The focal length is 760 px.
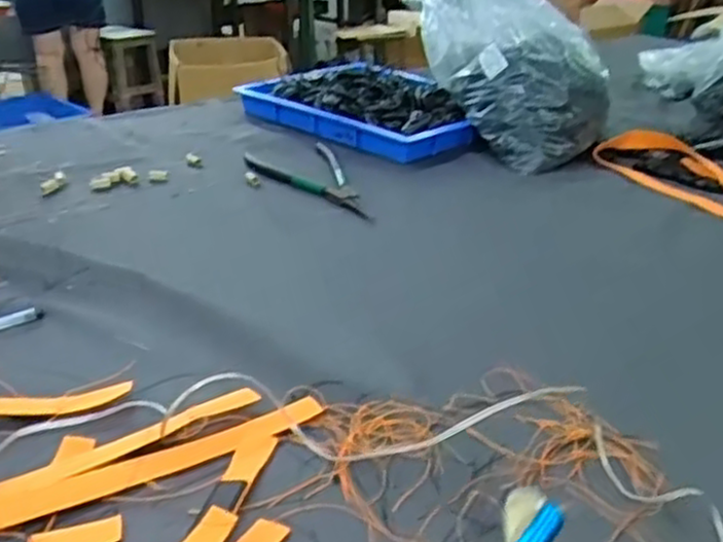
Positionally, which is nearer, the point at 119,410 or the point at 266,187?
the point at 119,410

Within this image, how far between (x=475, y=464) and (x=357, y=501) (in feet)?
0.24

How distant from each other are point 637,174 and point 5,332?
28.18 inches

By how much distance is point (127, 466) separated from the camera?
1.454ft

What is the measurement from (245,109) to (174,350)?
0.61 m

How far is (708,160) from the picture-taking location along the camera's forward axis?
93.4 centimetres

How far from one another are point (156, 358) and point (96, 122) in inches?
24.04

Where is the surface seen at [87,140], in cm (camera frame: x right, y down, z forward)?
(-35.0, -16.8, 97.7)

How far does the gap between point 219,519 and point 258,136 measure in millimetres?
700

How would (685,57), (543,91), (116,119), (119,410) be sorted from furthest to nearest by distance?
(685,57), (116,119), (543,91), (119,410)

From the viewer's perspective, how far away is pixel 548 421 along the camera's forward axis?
484mm

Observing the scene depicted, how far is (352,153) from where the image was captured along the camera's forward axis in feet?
3.10

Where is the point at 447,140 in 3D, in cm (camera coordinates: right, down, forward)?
(11.5, -17.4, 100.6)

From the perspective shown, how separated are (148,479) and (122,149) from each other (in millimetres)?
598

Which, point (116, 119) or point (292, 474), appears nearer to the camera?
point (292, 474)

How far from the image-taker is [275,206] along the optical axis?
0.81 meters

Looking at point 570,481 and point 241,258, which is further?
point 241,258

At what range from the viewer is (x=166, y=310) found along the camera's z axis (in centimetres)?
61.2

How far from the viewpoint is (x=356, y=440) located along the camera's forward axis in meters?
0.47

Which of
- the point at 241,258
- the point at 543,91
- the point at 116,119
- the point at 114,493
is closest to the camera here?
the point at 114,493

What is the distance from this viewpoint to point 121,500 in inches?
16.89

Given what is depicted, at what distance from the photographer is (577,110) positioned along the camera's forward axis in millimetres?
948

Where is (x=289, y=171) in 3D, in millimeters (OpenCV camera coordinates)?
(-83, -116, 880)
